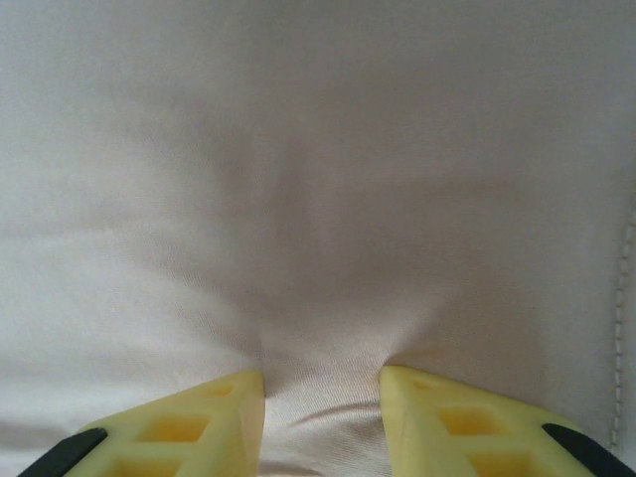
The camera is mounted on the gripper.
The Euclidean distance from the gripper fingertips to the cloth @ (308, 193) is 48 mm.
